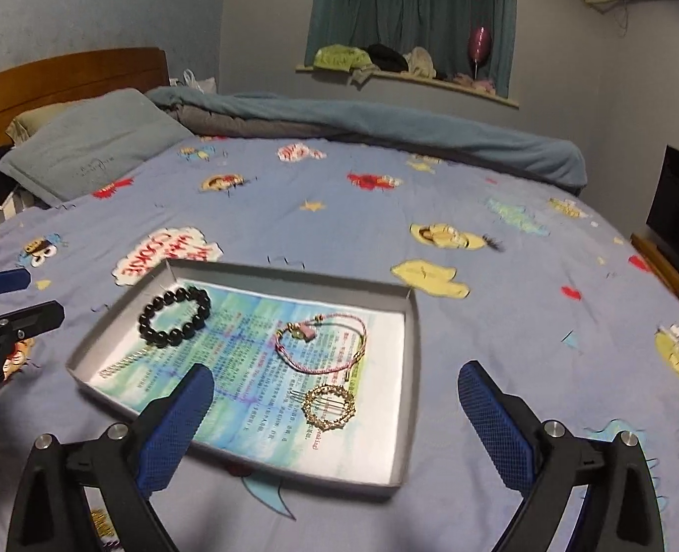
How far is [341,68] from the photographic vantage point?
1750mm

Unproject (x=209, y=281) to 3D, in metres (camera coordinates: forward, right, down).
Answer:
(0.335, -0.152, 0.006)

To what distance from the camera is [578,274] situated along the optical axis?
40.3 centimetres

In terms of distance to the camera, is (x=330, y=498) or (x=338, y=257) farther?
(x=338, y=257)

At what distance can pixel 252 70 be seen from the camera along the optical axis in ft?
6.165

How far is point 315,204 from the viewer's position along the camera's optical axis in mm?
554

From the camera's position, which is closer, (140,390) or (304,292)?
(140,390)

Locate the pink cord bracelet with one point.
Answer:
[321, 342]

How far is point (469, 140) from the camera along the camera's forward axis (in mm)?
922

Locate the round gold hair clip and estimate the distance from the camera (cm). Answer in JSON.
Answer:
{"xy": [329, 404], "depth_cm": 22.3}

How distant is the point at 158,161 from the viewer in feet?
2.412

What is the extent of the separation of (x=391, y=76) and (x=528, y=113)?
1031 millimetres

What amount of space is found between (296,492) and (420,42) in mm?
2928

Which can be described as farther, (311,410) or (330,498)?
(311,410)

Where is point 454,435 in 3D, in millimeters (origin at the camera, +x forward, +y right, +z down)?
(199, 89, 121)

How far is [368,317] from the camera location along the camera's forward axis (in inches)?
11.93

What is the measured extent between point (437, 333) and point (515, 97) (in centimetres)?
222.0

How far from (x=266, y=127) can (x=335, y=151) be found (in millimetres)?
313

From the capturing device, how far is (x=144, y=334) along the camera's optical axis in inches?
10.32
